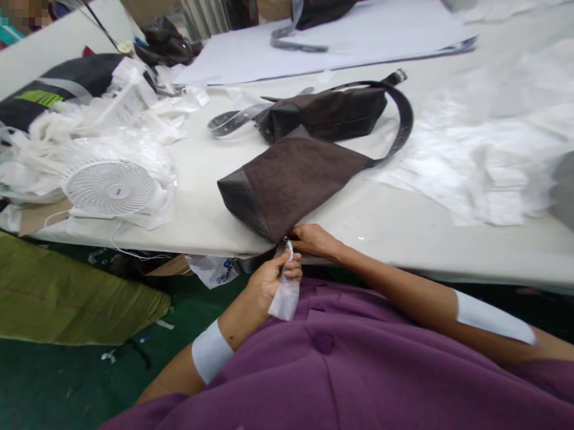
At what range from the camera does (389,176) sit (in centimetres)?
49.0

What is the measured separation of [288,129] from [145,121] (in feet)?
2.032

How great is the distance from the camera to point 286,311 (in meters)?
0.259

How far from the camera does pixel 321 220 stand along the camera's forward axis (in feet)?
1.452

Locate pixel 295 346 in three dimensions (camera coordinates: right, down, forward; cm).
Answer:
(0.7, 17.4, 18.7)

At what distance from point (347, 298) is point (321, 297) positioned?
3.8 centimetres

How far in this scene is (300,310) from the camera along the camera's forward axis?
0.272 metres

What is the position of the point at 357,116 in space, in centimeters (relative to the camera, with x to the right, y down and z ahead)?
(16.6, -32.1, 50.9)

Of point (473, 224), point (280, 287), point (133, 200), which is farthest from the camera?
point (473, 224)

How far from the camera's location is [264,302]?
0.272 meters

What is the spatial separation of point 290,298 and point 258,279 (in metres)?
0.058

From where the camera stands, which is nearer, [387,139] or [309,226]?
[309,226]

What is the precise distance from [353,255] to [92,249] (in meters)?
1.953

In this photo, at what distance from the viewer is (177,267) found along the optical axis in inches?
36.75

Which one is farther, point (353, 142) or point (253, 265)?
point (353, 142)

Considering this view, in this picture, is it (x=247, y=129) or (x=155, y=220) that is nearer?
(x=155, y=220)

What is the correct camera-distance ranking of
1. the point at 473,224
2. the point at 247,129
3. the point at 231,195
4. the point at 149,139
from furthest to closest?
the point at 247,129, the point at 149,139, the point at 473,224, the point at 231,195

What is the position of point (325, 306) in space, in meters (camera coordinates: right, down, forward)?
(0.053, 0.178, 0.284)

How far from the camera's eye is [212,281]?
3.070ft

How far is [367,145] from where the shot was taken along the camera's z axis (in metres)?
0.536

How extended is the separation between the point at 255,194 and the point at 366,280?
251 millimetres

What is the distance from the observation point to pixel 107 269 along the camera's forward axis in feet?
4.089

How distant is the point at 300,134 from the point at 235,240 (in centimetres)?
34.5
